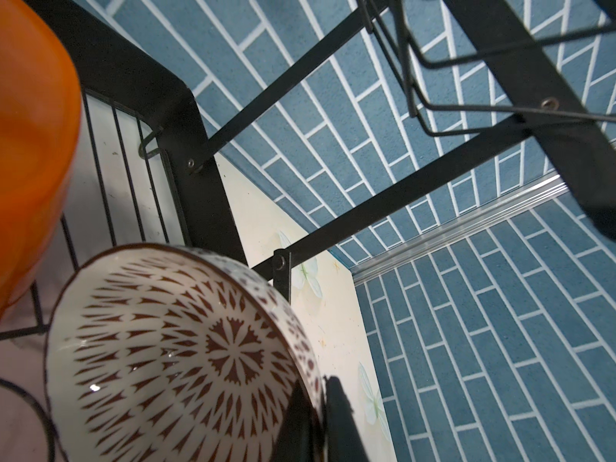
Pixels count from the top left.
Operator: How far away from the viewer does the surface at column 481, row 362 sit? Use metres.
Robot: Close to 0.436 metres.
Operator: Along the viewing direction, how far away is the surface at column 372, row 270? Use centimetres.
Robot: Around 62.2 centimetres.
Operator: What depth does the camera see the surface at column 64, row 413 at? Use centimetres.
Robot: 9.5 centimetres or so.
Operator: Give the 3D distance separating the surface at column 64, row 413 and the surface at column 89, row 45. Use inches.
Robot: Roughly 7.4 inches in a straight line.
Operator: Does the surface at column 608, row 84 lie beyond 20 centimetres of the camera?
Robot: Yes
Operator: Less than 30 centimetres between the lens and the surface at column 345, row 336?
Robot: No
